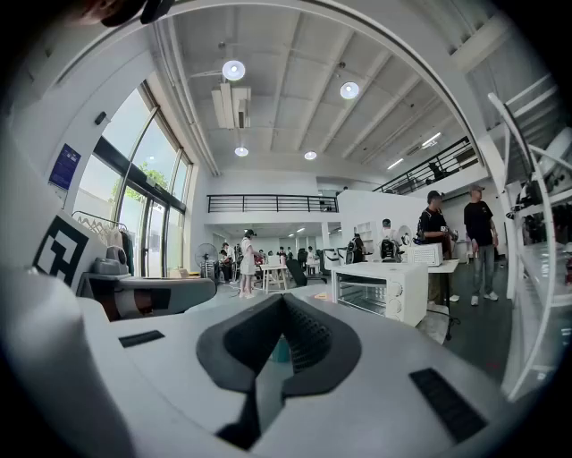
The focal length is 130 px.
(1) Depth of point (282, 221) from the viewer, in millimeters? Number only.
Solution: 5702
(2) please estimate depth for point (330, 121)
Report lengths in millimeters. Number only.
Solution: 4468
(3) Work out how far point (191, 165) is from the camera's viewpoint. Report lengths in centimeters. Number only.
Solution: 426.6
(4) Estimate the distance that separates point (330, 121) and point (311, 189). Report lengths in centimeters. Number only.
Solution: 305.2
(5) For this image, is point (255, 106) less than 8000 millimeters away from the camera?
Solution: yes
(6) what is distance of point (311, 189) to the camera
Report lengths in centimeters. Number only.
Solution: 615.2
